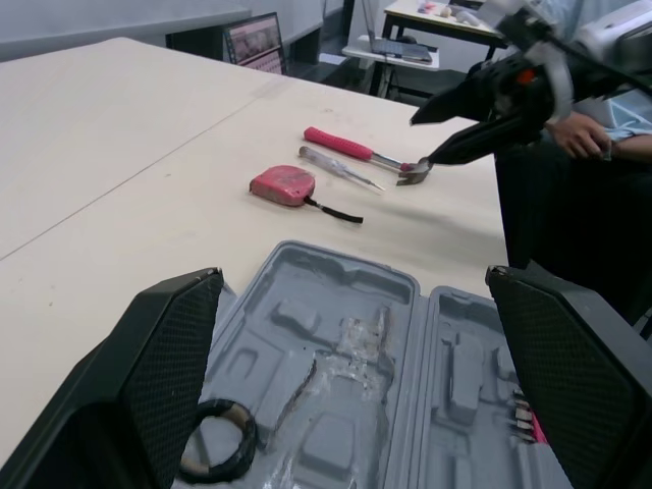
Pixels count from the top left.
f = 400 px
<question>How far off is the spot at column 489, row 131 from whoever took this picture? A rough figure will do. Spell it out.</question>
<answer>Three hundred forty-one millimetres.</answer>
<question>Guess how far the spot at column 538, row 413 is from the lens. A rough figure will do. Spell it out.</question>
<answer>Eighty millimetres.</answer>
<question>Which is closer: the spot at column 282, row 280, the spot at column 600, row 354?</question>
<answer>The spot at column 600, row 354.</answer>
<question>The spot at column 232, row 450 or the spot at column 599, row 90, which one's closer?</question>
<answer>The spot at column 232, row 450.</answer>
